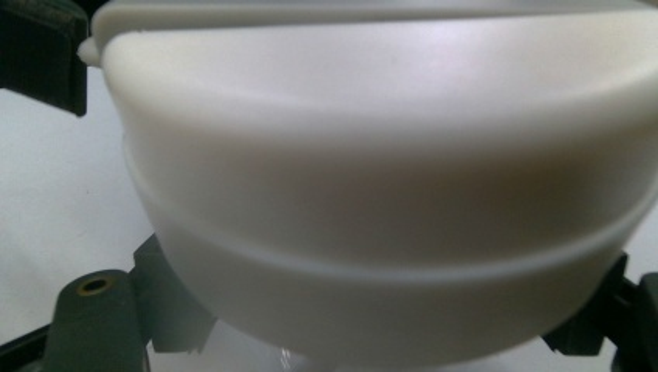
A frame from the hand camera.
Operator: What's the camera-distance offset of the point at (47, 169) beyond the point at (59, 287)?
Robot: ~6.9 centimetres
Operator: I'm trying to figure out if the point at (64, 143) or the point at (644, 247) is closer to the camera. Which?
Robot: the point at (644, 247)
Operator: Which one is closer up, the point at (646, 234) or the point at (81, 180)?
Robot: the point at (646, 234)
Operator: Could you check if the point at (87, 203) is closer to the camera than 9.3 centimetres?
Robot: no
